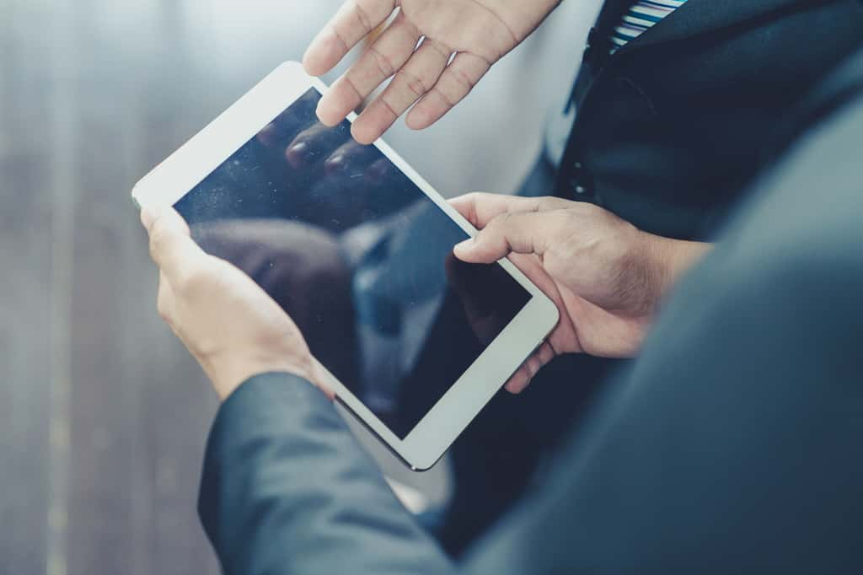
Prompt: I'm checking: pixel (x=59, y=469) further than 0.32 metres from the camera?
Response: yes

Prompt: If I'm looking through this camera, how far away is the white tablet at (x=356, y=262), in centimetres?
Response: 44.9 centimetres

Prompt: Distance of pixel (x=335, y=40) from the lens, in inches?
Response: 17.0 inches

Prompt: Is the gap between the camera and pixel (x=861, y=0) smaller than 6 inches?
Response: no

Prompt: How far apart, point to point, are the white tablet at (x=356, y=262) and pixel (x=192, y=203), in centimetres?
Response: 8.1 centimetres

